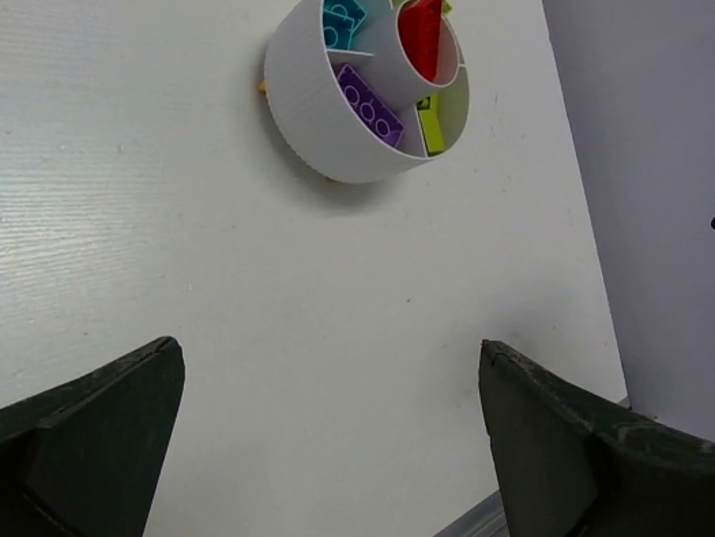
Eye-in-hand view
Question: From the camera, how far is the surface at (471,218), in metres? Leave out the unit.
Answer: 0.566

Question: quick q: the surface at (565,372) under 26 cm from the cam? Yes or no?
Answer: no

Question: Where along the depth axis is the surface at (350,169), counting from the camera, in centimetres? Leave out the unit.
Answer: 40.0

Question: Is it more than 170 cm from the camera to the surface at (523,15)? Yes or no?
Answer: no

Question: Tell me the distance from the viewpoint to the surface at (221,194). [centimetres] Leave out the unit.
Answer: 38.3

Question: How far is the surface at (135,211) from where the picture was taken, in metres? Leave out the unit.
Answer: 0.341

